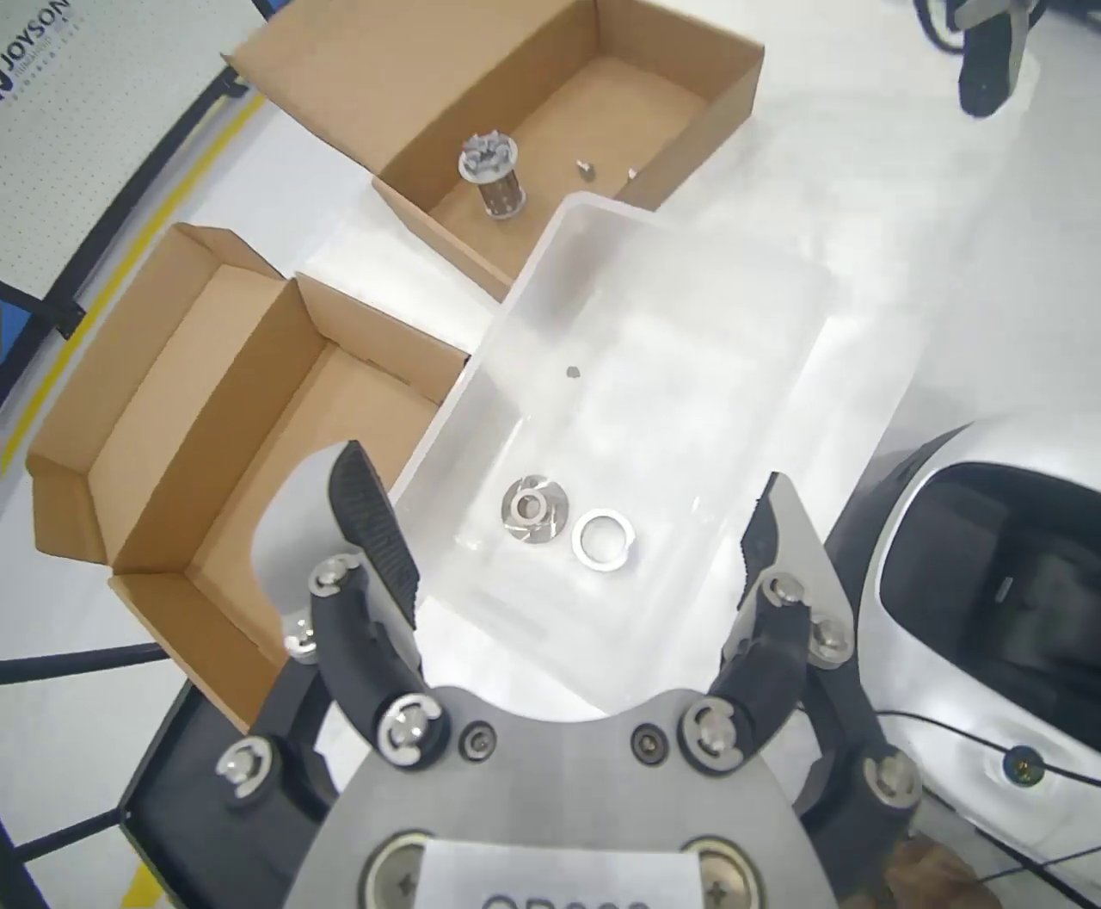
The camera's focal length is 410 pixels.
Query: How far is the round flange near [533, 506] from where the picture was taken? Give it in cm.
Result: 34 centimetres, roughly.
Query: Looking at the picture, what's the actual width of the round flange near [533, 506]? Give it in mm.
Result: The round flange near [533, 506]: about 56 millimetres.
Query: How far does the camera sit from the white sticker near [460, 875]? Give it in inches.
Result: 2 inches or so.
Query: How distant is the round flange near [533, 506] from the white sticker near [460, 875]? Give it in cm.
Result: Somewhere around 30 centimetres.
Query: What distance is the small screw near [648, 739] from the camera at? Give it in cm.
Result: 6 centimetres.
